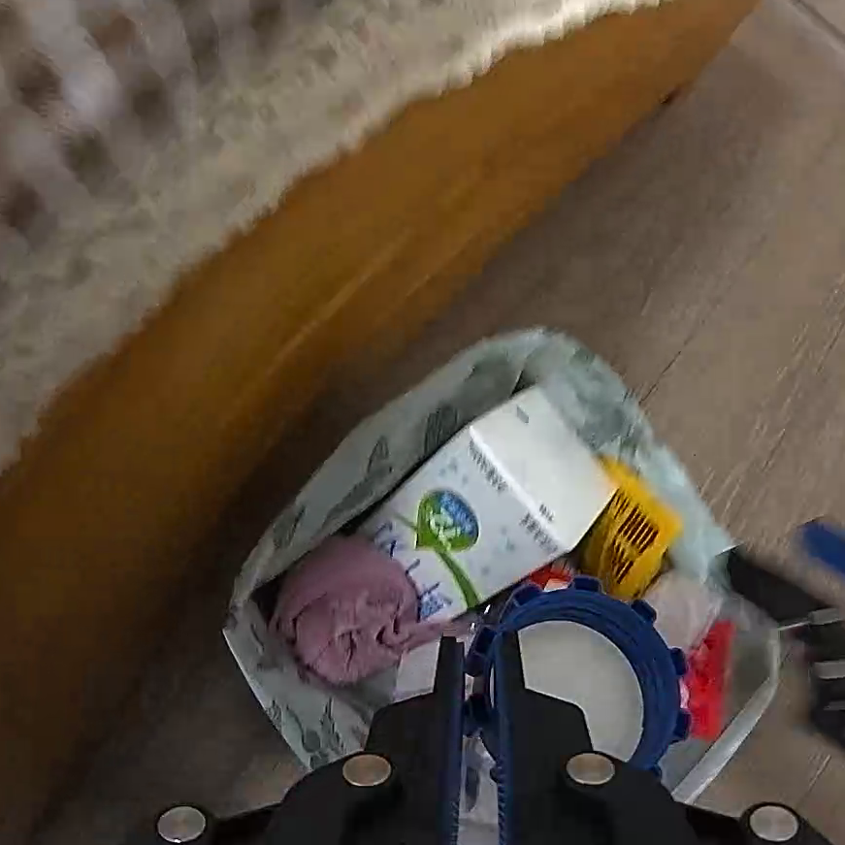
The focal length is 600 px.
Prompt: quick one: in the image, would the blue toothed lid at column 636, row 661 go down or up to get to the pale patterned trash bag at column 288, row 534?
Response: up

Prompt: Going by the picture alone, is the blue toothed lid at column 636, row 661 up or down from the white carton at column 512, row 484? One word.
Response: down

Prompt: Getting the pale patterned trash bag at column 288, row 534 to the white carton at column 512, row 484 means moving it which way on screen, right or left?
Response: right

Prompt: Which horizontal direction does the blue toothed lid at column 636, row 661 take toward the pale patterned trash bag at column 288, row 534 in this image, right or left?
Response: left

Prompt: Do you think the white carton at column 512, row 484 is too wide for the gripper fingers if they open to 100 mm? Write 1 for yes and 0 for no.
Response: 0

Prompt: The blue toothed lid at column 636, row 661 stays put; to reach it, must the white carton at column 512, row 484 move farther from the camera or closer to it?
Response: closer

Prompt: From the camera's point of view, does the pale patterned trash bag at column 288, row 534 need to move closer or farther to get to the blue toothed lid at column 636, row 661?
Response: closer

